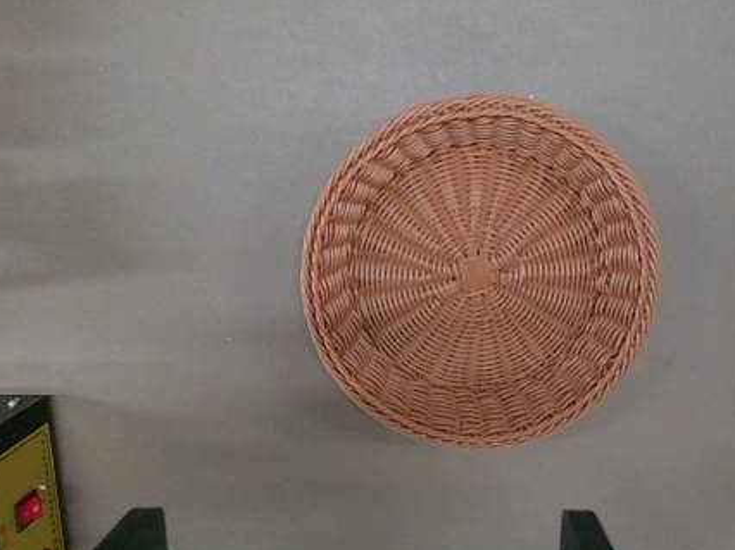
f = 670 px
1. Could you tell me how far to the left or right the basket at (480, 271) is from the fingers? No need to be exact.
0.07 m right
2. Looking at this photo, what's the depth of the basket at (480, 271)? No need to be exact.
About 0.59 m
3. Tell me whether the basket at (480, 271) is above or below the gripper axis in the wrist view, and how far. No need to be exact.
0.01 m up
